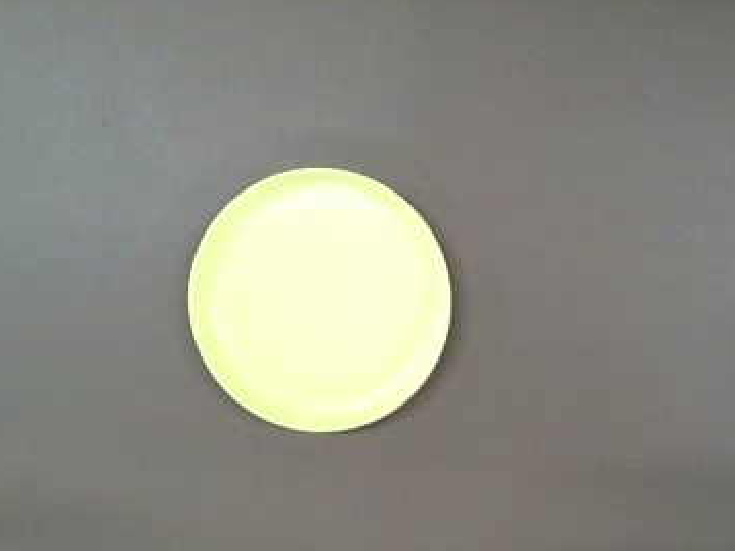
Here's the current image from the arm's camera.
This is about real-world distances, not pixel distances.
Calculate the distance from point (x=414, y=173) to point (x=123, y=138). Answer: 0.208 m
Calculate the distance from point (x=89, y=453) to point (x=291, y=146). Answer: 0.270 m
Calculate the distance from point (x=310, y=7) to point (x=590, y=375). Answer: 0.324 m
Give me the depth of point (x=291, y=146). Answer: 0.574 m
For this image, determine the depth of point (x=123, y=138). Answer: 0.586 m
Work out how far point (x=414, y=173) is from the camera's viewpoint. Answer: 0.566 m
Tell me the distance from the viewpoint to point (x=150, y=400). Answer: 0.585 m
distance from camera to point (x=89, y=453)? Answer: 0.589 m
